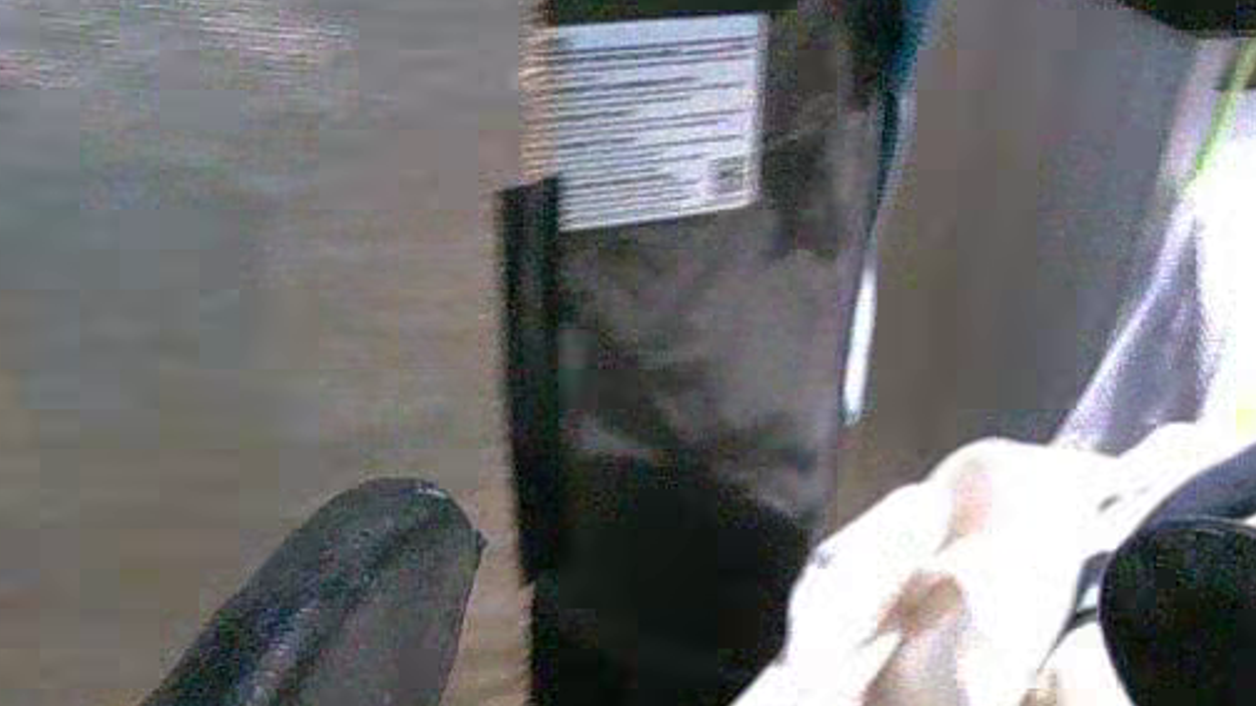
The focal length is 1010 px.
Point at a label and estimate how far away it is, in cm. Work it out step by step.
Pixel: (651, 120)
Edge pixels: (651, 21), (663, 220)
Span in the image = sqrt((663 - 651)**2 + (220 - 21)**2) = 199 px
True span ~ 4.7 cm
Distance = focal length * true span / span in the image = 1010 * 4.7 / 199 = 23.9 cm
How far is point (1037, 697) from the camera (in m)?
0.18
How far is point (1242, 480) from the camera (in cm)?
21.3
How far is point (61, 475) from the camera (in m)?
0.24
